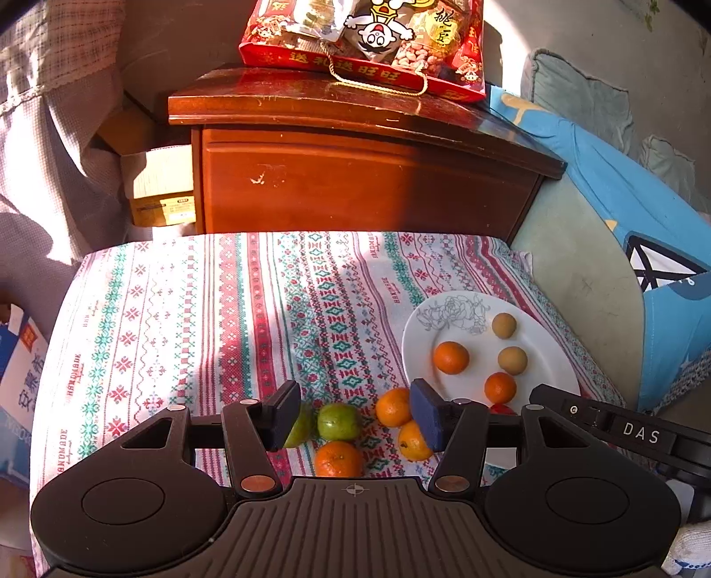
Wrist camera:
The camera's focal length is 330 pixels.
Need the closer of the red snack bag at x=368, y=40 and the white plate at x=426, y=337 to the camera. white plate
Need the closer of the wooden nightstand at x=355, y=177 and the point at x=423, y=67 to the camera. wooden nightstand at x=355, y=177
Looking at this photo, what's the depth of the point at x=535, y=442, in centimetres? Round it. 7
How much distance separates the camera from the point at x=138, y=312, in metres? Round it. 0.26
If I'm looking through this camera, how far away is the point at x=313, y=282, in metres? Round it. 0.33
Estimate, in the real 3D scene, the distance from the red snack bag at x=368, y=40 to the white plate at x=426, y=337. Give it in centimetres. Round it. 43
